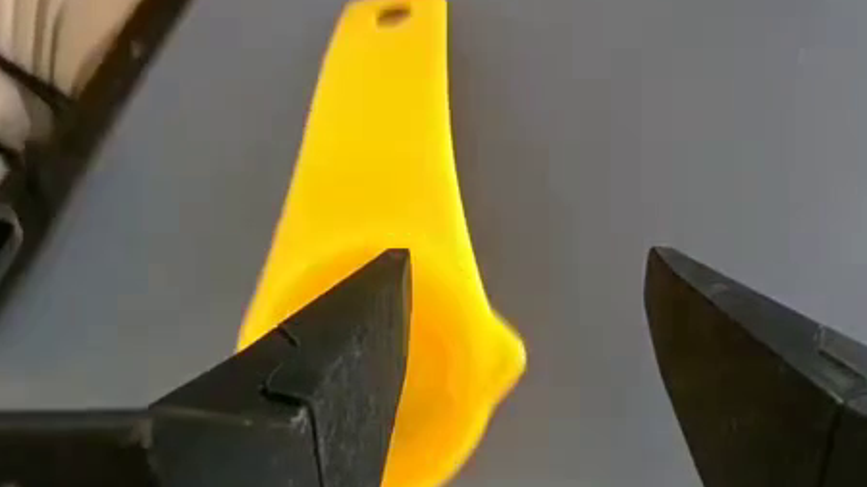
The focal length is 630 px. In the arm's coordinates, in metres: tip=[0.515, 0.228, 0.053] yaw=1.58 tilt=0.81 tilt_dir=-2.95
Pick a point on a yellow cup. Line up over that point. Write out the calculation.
Yellow cup: at (378, 228)
Going straight down, the gripper lands at: (551, 305)
Gap right in the image: about -0.027 m
Gap up in the image: about 0.008 m
Image right, in the arm's axes = (cos(yaw), sin(yaw)) = (cos(1.58), sin(1.58)) = (-0.009, 1.000)
Image up, in the arm's axes = (-sin(yaw), cos(yaw)) = (-1.000, -0.009)
Move = gap right * image right + gap up * image up = -0.027 * (-0.009, 1.000) + 0.008 * (-1.000, -0.009) = (-0.008, -0.027) m
New position = tip + move = (0.515, 0.228) + (-0.008, -0.027) = (0.507, 0.201) m
Distance to move = sqrt((-0.008)^2 + (-0.027)^2) = 0.028 m
Lined up to begin with (within 0.02 m)? 0.028 >= 0.02, so no
